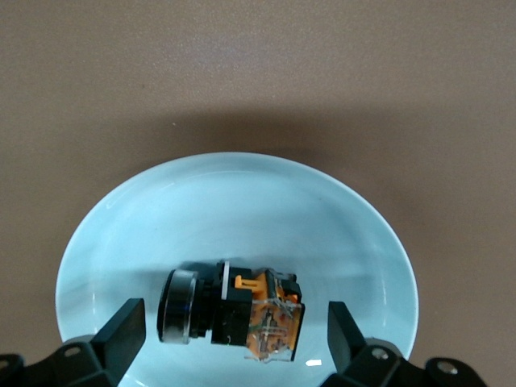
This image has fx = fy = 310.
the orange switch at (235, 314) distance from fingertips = 1.7cm
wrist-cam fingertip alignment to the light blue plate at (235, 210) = Left 0.2cm, up 5.2cm
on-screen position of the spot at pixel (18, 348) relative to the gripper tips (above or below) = Below
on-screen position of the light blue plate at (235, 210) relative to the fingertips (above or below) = Above
